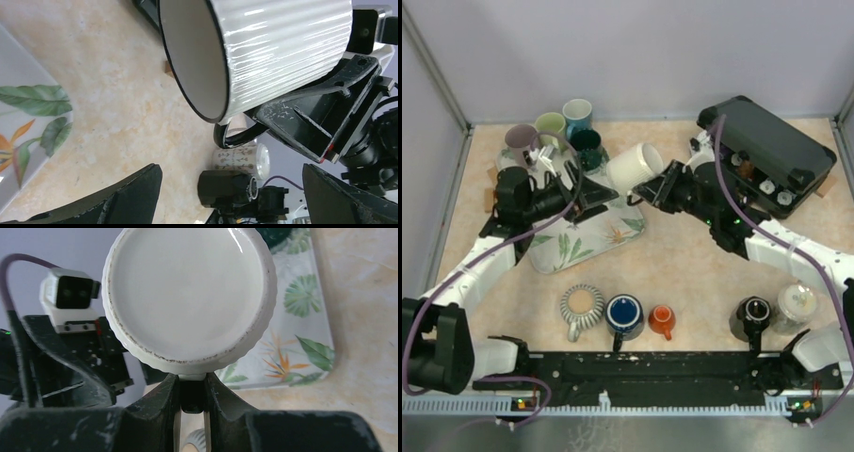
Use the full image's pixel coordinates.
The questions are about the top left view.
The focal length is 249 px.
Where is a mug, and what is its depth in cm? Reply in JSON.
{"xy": [270, 51], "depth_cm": 12.1}
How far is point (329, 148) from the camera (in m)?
0.22
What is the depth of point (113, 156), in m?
0.34
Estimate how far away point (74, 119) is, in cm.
29.7
